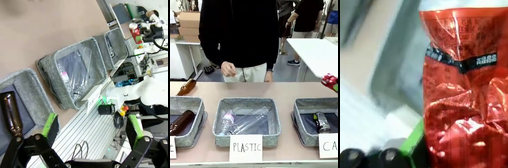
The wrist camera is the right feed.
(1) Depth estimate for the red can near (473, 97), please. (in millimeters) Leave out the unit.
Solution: 115
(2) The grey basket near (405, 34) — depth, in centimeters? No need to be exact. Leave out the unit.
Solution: 36
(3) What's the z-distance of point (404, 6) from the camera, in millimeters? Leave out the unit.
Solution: 300
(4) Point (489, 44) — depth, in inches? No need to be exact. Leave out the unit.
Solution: 4
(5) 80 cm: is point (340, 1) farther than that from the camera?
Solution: No.
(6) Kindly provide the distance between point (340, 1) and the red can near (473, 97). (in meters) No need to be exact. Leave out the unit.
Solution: 0.29
